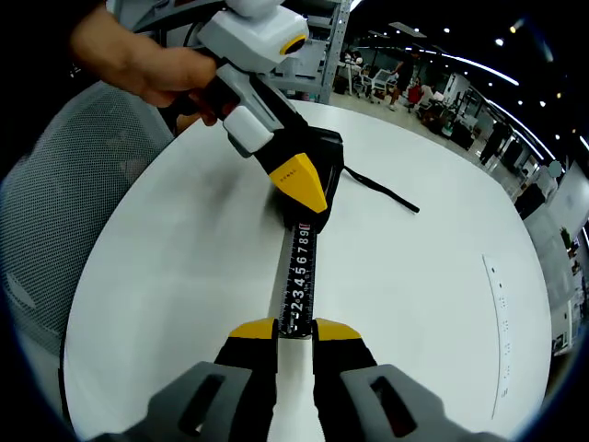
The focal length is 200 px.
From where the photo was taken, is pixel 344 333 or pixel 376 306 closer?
pixel 344 333

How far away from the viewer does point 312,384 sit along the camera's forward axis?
0.375 feet

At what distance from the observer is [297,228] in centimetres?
17.5

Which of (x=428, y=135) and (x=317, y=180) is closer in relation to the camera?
(x=317, y=180)

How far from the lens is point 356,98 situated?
3142 millimetres

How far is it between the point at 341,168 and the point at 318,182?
0.123ft

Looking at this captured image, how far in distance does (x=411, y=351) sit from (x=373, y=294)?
0.074m

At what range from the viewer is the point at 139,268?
14.4cm

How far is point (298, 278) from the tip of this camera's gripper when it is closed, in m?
0.028

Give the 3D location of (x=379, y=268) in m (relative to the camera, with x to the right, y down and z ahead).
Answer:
(0.083, 0.043, 0.186)

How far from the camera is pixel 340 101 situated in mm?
2743

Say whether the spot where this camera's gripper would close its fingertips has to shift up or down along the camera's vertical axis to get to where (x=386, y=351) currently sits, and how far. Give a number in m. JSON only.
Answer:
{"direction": "down", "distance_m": 0.048}

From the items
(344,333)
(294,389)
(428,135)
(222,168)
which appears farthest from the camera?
(428,135)

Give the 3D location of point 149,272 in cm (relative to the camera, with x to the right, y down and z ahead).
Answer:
(-14.6, 4.4, 14.5)

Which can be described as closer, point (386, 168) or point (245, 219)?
point (245, 219)

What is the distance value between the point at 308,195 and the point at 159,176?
9.10 inches

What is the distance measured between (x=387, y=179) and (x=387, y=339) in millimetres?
237

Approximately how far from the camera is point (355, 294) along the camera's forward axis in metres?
0.167

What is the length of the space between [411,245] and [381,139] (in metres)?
0.283

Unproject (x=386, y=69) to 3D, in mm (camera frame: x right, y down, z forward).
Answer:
(1808, -3294, 2769)

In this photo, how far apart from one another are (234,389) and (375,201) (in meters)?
0.253

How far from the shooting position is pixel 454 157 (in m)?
0.472

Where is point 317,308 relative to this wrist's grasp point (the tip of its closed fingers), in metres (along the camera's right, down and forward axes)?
(0.012, 0.008, 0.029)

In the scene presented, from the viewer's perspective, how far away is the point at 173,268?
153mm

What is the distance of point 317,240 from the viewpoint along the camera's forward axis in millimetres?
196

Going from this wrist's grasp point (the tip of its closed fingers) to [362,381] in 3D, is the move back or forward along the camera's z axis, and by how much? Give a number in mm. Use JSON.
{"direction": "back", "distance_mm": 77}

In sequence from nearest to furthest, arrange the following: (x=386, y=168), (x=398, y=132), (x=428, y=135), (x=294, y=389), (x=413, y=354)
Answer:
(x=294, y=389) → (x=413, y=354) → (x=386, y=168) → (x=398, y=132) → (x=428, y=135)
